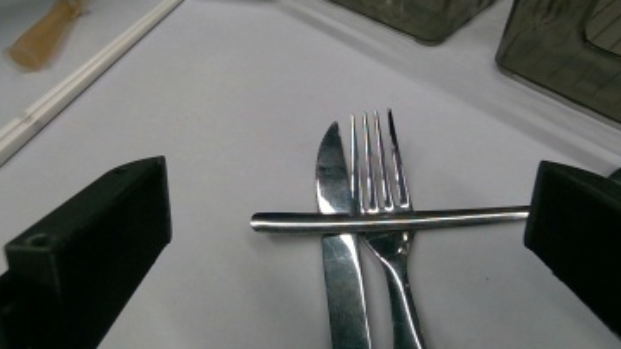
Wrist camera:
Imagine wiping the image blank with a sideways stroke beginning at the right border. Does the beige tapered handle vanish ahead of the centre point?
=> no
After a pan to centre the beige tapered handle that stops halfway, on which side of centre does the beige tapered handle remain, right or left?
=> left
